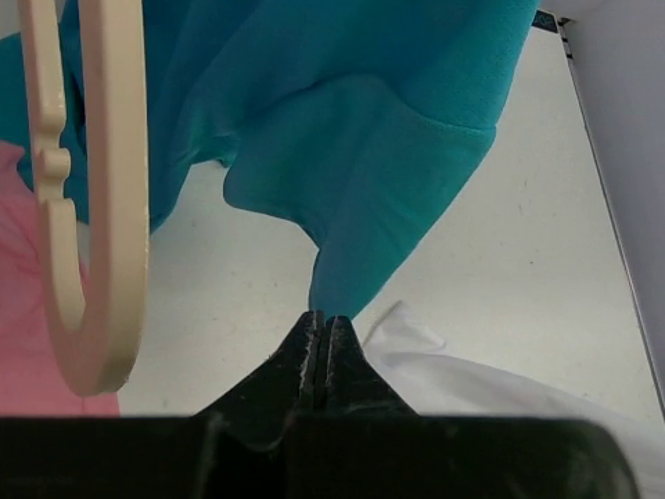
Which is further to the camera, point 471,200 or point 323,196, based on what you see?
point 471,200

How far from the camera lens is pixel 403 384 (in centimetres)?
52.8

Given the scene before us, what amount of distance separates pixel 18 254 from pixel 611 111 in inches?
32.81

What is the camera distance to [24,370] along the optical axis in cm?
37.8

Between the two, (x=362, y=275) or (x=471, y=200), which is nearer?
(x=362, y=275)

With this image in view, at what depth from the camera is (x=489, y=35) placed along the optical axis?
0.556ft

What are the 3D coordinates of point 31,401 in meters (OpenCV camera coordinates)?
(-0.208, 0.105, 0.376)

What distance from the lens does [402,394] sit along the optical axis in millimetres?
524

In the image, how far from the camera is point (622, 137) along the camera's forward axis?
0.830m

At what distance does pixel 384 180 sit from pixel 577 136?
686mm

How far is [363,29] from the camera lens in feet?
0.668

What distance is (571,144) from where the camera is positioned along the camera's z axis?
0.781m

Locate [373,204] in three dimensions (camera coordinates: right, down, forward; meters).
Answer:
(0.017, -0.018, 0.224)

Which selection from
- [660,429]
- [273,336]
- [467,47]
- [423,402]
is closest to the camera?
[467,47]

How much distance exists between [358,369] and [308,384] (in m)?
0.011

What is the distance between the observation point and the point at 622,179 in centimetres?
83.1
